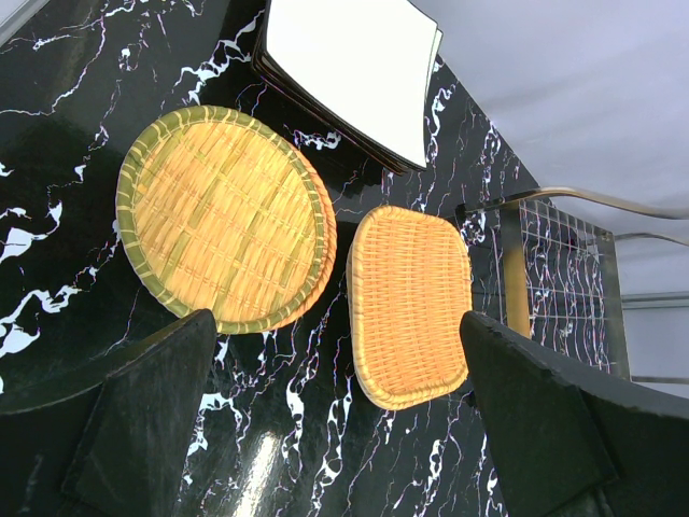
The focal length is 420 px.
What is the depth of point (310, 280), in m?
0.376
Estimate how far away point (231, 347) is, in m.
0.349
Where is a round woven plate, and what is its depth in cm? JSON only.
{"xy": [221, 215], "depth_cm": 33.3}
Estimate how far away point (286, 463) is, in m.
0.368
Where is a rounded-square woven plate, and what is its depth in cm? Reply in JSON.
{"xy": [409, 307], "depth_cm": 46.7}
